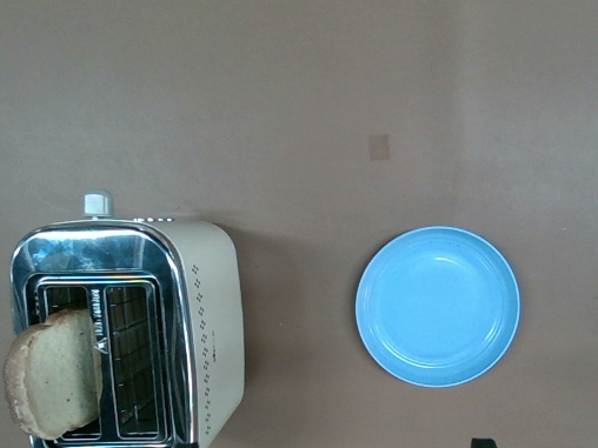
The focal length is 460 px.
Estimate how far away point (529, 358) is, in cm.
58.1
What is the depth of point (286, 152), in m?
0.549
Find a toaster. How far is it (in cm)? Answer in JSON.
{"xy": [205, 333], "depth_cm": 43.3}
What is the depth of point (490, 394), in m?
0.588
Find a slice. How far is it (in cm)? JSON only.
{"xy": [52, 374], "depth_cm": 37.6}
